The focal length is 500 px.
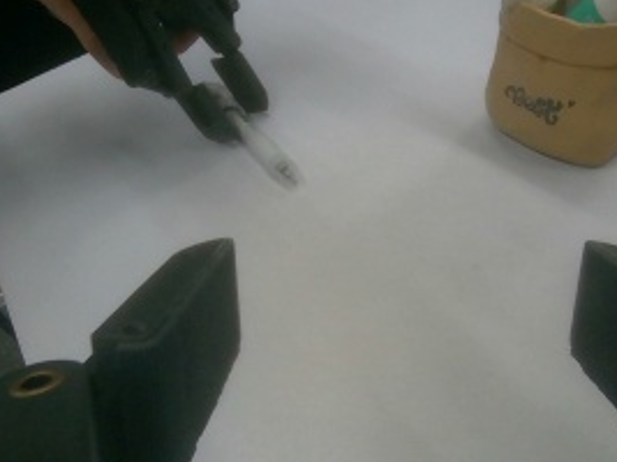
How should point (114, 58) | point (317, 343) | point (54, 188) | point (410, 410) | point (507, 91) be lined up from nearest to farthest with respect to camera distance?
point (410, 410) < point (317, 343) < point (507, 91) < point (114, 58) < point (54, 188)

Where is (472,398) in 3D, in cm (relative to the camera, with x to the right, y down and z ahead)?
(6.2, 6.3, 18.3)

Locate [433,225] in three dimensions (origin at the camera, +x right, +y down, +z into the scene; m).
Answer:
(0.062, -0.003, 0.244)

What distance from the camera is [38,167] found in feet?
1.237

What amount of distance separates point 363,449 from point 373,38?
304mm

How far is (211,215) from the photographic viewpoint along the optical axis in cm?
29.3

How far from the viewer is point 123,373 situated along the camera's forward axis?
6.8 cm

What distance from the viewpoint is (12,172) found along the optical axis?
38.0 centimetres

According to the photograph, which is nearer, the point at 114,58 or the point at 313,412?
the point at 313,412

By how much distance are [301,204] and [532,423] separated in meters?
0.160

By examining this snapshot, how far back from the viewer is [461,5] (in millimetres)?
382

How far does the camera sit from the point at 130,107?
0.401 m

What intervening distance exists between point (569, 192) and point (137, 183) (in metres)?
0.255

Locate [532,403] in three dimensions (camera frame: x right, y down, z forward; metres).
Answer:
(0.082, 0.063, 0.175)

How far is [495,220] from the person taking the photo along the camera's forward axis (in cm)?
23.5

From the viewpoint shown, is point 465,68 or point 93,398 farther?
point 465,68

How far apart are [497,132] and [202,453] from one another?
22.0 centimetres

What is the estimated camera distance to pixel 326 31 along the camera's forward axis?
16.00 inches

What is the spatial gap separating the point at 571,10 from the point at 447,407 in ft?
0.609

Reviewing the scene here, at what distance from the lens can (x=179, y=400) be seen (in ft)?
0.241

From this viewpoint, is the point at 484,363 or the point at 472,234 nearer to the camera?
the point at 484,363

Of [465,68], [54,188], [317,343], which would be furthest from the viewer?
[54,188]

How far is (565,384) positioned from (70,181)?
0.322m
